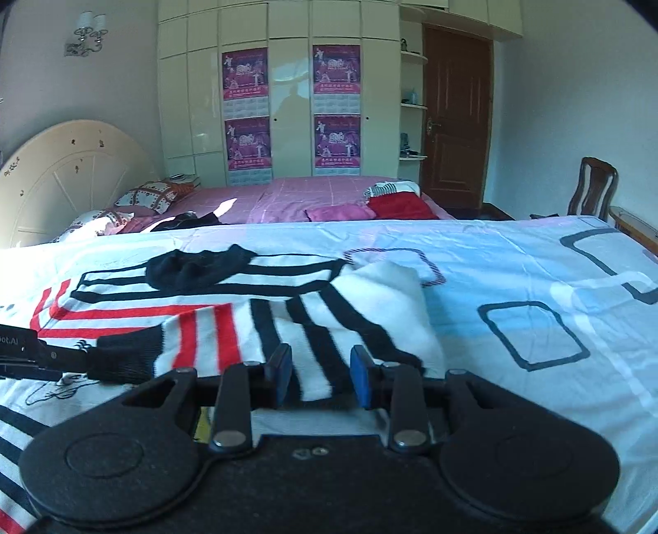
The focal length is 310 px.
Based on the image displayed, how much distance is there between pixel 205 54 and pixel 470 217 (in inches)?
115.95

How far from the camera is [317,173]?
8.348ft

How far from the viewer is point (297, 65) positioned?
2.043 meters

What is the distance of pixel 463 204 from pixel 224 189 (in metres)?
2.553

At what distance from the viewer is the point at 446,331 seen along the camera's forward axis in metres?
0.279

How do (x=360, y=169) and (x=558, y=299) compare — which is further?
(x=360, y=169)

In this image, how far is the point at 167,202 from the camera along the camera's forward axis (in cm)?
167.5

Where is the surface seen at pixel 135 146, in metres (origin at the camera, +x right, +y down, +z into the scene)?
(-1.389, -0.980, 1.808)

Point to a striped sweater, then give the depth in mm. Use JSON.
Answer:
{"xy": [246, 325], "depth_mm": 263}

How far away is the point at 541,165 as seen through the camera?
2127 millimetres

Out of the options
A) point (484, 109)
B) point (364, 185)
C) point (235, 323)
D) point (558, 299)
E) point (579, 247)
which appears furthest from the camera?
point (484, 109)

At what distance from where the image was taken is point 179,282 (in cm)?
34.9

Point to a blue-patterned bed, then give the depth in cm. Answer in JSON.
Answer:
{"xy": [514, 287], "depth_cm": 33.4}

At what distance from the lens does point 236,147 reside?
2392mm

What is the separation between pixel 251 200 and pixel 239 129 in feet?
3.439

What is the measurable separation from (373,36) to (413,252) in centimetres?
246.9

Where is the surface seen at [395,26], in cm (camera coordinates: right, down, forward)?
(60.0, -209.8, 184.9)

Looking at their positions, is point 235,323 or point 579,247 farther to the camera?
point 579,247

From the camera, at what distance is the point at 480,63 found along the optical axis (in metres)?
2.331
